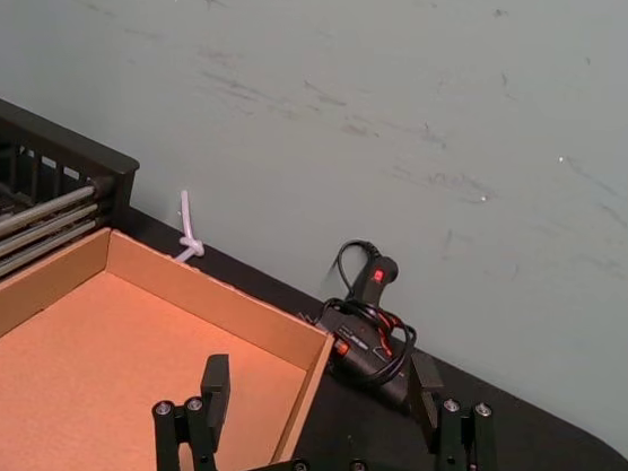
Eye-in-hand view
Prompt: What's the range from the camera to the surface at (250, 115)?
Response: roughly 16 inches

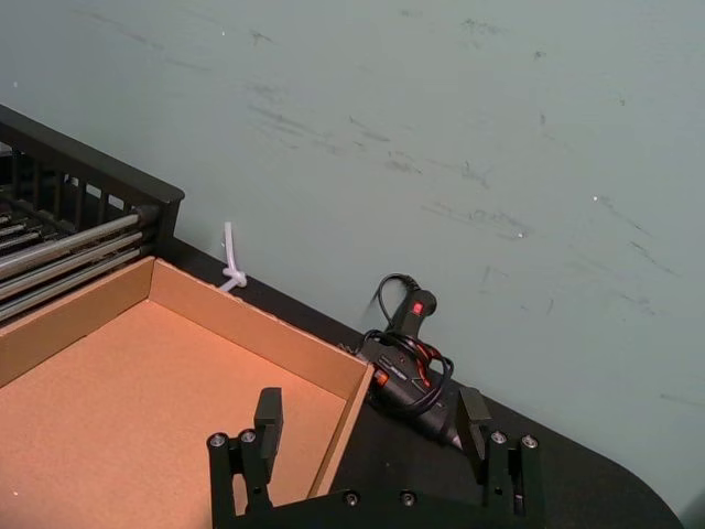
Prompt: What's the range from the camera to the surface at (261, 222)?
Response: roughly 17 inches

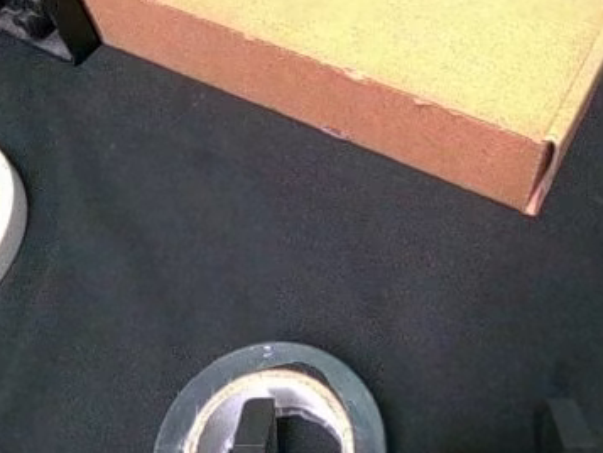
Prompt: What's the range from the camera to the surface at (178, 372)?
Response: roughly 8 inches

